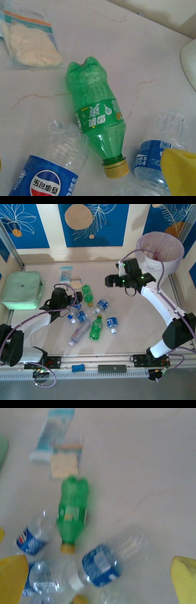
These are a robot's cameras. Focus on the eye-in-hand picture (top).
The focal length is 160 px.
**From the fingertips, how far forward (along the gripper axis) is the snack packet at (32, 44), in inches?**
Roughly 7.2 in.

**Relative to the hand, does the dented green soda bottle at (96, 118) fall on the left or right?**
Right.

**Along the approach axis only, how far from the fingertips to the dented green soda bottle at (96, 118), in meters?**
Roughly 0.094 m.

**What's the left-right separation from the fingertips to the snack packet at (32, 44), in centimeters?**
7.1 cm to the left.

